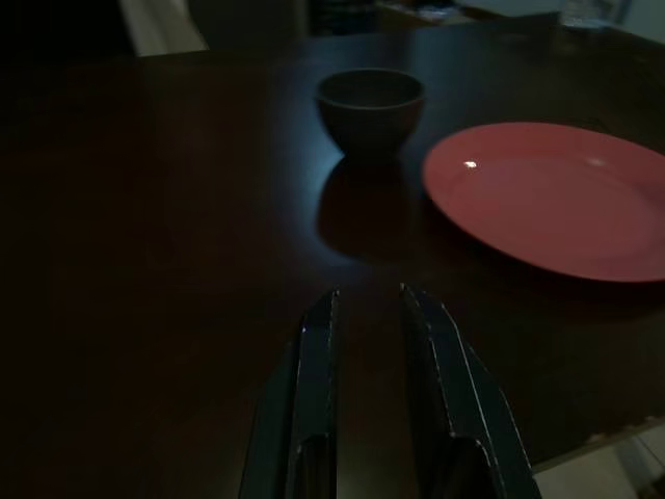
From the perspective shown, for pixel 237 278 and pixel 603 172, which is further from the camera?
pixel 603 172

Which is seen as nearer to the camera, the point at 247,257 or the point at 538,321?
the point at 538,321

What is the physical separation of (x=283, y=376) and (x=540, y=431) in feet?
0.596

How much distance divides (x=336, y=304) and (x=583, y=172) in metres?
0.355

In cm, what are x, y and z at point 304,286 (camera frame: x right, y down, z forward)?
(-1.9, 2.7, 28.4)

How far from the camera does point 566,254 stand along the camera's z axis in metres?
0.283

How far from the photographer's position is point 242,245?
31.8 centimetres

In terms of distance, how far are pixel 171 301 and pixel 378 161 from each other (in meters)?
0.221

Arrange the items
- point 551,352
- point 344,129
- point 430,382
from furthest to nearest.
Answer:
1. point 344,129
2. point 551,352
3. point 430,382

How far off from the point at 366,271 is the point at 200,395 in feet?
0.432

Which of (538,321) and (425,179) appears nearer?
(538,321)

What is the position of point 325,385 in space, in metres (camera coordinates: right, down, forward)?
(-0.001, 0.023, 0.071)

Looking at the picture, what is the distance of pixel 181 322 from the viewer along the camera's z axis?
26.1 centimetres

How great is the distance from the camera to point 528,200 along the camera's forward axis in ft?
1.099

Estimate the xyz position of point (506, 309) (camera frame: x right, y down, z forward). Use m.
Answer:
(0.107, 0.039, 0.260)

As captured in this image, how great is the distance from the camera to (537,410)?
0.696 ft

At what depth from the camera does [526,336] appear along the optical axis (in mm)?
244

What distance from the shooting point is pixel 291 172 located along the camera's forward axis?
1.311ft

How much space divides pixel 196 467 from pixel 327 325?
0.494 feet

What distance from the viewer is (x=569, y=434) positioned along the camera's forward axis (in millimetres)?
203

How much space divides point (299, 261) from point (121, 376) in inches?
5.20

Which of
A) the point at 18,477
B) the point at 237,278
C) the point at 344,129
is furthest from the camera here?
the point at 344,129

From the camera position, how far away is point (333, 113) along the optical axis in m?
0.356
